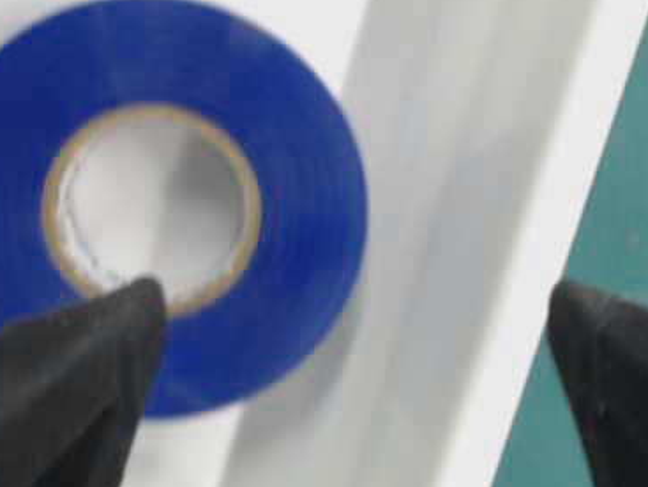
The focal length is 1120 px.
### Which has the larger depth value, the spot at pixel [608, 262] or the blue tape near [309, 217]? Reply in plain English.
The spot at pixel [608, 262], by depth.

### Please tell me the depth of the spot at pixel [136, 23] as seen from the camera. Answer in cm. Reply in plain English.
Roughly 19.3 cm from the viewpoint.

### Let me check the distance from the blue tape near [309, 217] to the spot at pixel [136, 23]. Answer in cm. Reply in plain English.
Approximately 4.4 cm.

